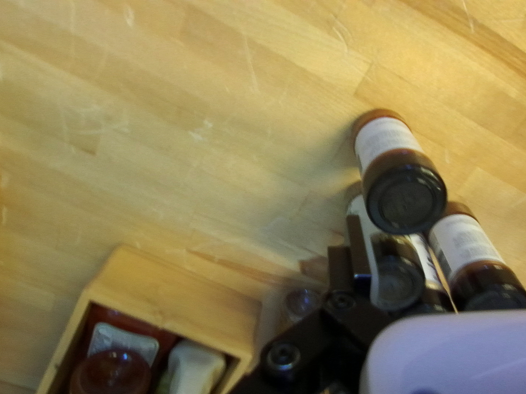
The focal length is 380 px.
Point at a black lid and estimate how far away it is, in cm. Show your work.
Location: (407, 194)
Opposite edges: (366, 206), (446, 193)
Span in pixels = sqrt((446 - 366)^2 + (206 - 193)^2) = 81 px
Actual span: about 4.3 cm
Distance from the camera = focal length * actual span / span in pixels = 380 * 4.3 / 81 = 20.2 cm
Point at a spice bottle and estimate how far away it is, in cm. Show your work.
Location: (488, 289)
Opposite edges: (448, 282), (496, 250)
Span in pixels = sqrt((496 - 448)^2 + (282 - 250)^2) = 58 px
Actual span: about 4.1 cm
Distance from the camera = focal length * actual span / span in pixels = 380 * 4.1 / 58 = 26.9 cm
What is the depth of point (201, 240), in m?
0.351
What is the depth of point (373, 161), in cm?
22.5
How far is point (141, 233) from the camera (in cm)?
34.8
